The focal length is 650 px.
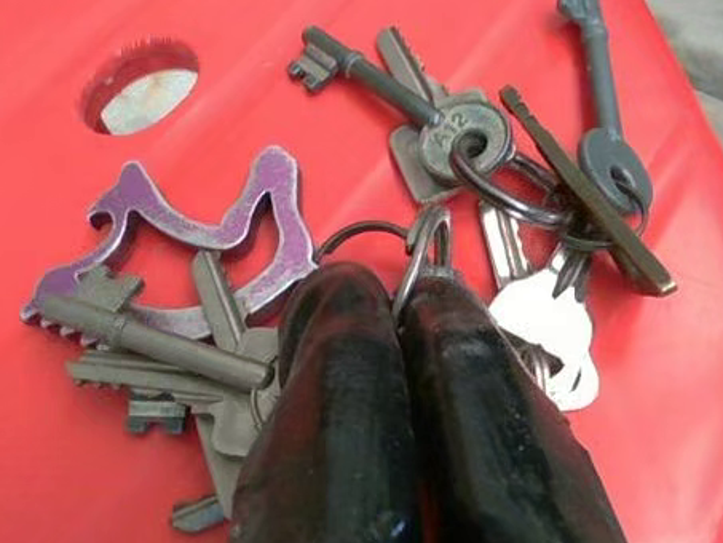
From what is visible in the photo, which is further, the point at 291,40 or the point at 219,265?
the point at 291,40

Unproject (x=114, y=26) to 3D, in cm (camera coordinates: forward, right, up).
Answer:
(17.0, -6.5, 6.4)

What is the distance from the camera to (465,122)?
135mm

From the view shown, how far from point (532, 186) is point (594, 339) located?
35 millimetres

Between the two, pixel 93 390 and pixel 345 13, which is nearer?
pixel 93 390

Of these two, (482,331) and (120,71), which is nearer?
(482,331)

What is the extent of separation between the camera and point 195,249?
13.2 centimetres

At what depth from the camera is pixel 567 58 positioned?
153 mm

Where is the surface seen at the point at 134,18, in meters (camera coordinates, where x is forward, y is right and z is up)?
(0.171, -0.059, 0.066)

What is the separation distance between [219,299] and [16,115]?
3.17 inches

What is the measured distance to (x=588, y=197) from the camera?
118 millimetres

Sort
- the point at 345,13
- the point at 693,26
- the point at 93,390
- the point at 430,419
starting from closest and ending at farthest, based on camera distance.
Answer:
the point at 430,419 → the point at 93,390 → the point at 345,13 → the point at 693,26

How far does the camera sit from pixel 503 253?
123 millimetres

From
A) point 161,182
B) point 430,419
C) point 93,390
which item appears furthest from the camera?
point 161,182

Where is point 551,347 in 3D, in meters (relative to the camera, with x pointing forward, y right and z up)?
(0.112, 0.033, -0.013)

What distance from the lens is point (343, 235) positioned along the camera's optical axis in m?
0.130

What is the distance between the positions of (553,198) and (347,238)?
42 millimetres

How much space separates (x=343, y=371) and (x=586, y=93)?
0.366 ft

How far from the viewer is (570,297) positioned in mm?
116

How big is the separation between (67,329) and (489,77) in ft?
0.349

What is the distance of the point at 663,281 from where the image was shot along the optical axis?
0.353ft

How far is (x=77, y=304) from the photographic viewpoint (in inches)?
4.60

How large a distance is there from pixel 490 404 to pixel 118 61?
145mm
